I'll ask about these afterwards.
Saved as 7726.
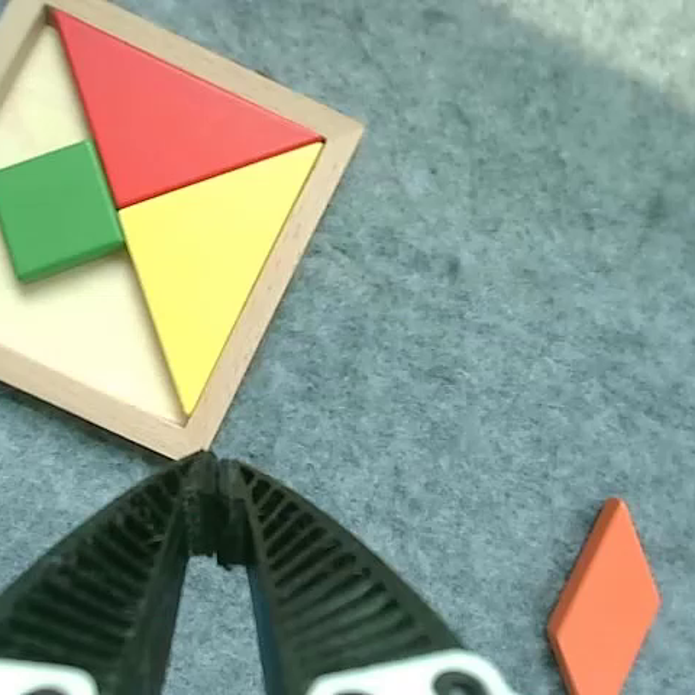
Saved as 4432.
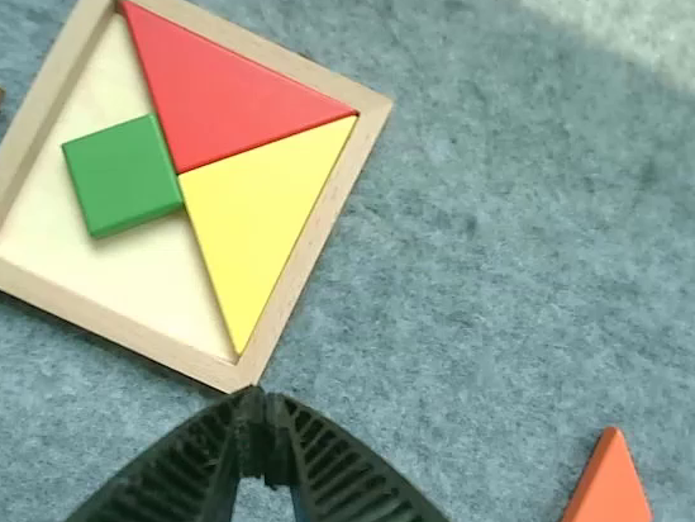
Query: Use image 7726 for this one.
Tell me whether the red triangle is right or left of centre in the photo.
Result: left
